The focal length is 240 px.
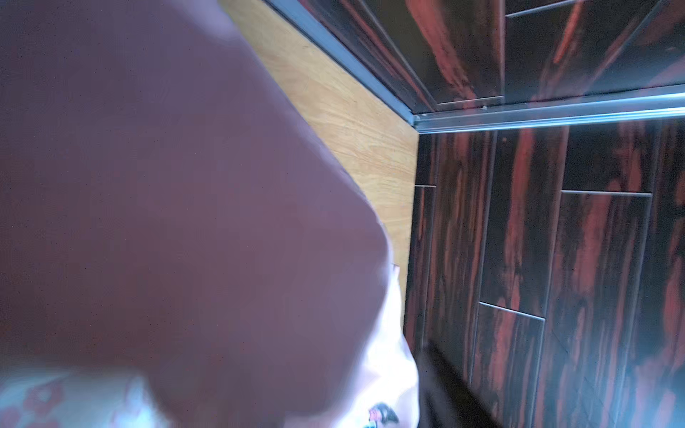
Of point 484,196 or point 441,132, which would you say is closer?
point 484,196

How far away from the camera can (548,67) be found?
310 millimetres

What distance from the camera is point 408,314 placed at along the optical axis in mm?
595

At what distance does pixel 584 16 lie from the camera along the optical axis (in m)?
0.218

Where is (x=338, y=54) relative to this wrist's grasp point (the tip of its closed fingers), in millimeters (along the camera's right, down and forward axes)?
(-16, -230, 187)

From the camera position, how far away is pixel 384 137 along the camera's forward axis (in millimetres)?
375

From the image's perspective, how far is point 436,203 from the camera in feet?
1.817

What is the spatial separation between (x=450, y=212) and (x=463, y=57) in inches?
12.00

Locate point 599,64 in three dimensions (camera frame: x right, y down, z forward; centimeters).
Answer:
(30.2, -17.8, 29.6)

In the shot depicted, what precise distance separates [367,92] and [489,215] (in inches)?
13.90

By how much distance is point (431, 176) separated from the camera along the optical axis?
0.557 meters

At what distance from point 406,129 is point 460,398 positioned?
439 millimetres

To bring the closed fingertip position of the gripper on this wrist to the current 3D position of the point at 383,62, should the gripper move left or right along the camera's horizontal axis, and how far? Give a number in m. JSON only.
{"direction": "right", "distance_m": 0.042}

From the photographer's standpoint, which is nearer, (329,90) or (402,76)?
(329,90)

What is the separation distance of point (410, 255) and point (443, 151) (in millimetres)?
239

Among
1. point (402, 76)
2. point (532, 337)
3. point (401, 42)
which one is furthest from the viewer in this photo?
point (532, 337)

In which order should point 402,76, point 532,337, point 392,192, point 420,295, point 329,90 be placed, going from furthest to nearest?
point 420,295
point 532,337
point 392,192
point 402,76
point 329,90

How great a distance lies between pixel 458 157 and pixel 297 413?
0.524 m

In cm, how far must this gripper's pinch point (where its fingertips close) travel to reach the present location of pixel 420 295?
52.4

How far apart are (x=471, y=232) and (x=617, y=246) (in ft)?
0.731

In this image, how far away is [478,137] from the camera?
1.662ft

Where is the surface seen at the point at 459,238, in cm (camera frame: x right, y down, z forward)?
(23.4, 4.0, 53.0)

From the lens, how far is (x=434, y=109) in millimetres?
502

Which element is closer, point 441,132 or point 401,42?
point 401,42

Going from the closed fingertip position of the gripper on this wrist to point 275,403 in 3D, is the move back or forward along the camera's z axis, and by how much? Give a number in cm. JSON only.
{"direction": "back", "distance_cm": 2.8}

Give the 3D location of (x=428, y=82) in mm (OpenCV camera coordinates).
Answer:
(117, -199, 376)

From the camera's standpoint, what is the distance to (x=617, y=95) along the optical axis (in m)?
0.374
